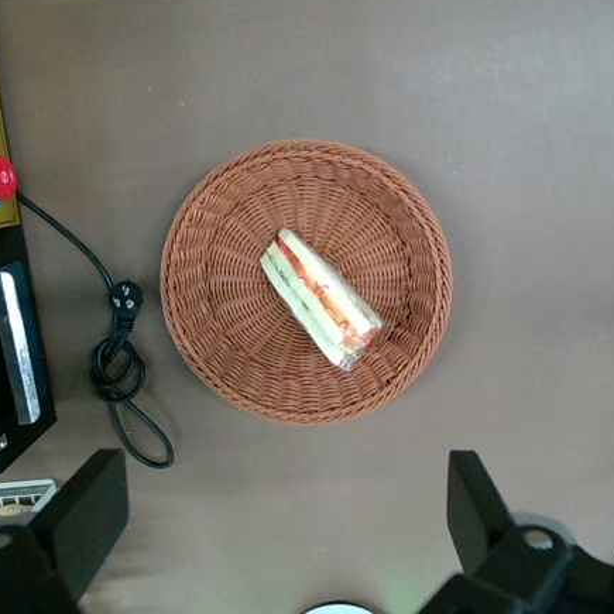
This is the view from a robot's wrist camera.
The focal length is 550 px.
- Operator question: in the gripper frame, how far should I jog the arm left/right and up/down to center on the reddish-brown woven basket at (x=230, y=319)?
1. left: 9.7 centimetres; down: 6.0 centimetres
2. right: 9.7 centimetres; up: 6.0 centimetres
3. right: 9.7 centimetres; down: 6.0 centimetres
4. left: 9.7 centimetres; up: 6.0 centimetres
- 1
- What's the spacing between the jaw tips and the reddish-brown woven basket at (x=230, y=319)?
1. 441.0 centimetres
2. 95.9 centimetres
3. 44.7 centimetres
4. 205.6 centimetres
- 3
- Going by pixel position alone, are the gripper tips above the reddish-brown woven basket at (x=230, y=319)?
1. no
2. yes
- 1
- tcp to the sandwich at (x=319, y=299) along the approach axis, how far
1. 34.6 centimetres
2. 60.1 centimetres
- 1
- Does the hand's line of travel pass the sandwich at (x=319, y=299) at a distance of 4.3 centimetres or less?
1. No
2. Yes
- 2
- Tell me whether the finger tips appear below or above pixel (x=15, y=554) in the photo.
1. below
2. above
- 2
